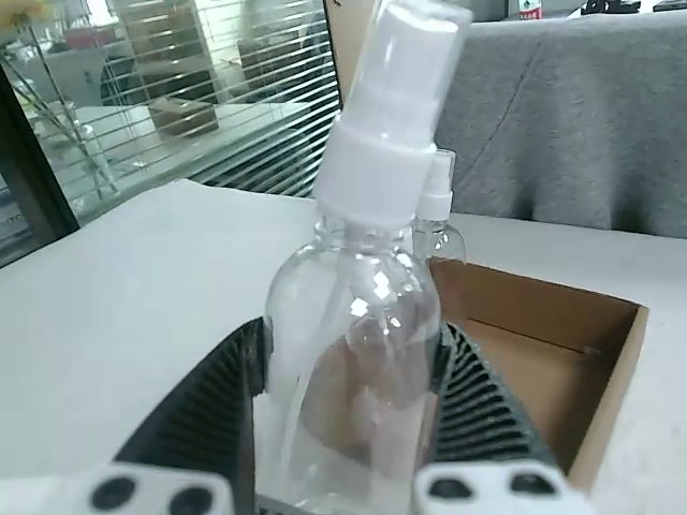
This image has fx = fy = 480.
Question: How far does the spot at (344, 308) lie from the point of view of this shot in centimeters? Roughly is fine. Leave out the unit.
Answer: 11

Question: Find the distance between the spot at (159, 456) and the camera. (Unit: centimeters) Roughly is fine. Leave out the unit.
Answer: 8

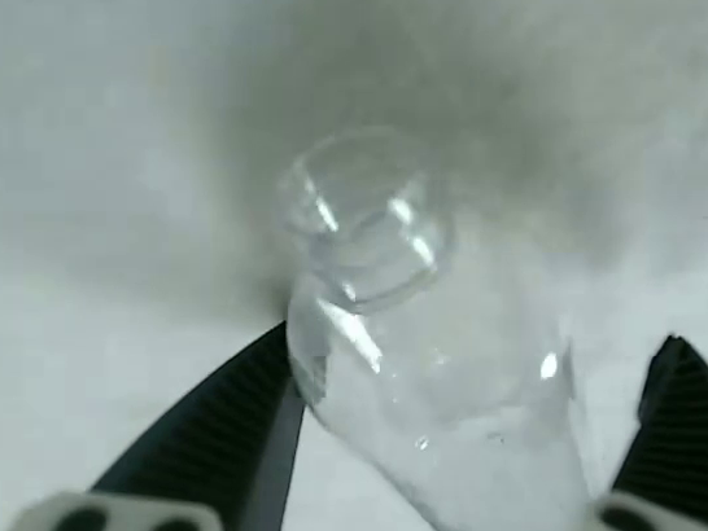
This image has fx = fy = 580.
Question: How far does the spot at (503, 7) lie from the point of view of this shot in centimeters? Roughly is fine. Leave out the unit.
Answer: 9

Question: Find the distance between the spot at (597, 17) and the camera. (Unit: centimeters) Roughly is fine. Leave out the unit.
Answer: 10

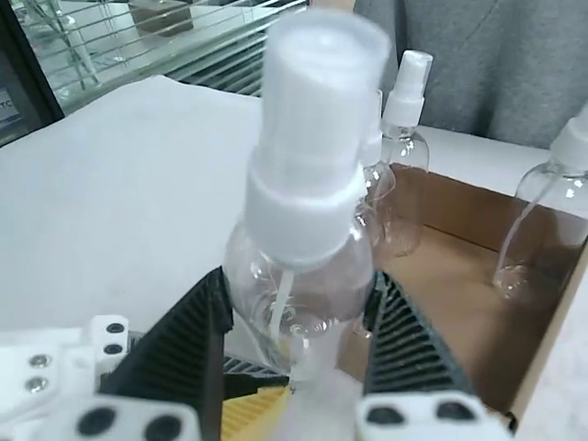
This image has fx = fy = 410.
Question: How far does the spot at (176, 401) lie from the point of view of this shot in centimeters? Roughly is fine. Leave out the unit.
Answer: 8

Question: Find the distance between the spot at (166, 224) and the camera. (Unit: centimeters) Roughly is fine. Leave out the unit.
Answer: 39

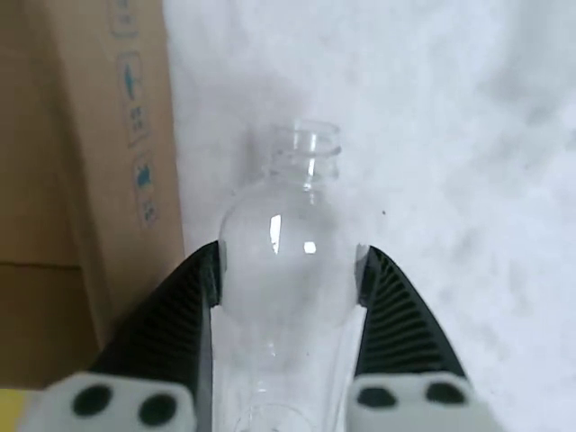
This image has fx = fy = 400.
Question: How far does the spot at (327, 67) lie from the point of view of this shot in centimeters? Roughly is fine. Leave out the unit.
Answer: 12

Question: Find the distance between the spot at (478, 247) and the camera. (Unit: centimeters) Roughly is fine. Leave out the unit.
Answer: 14

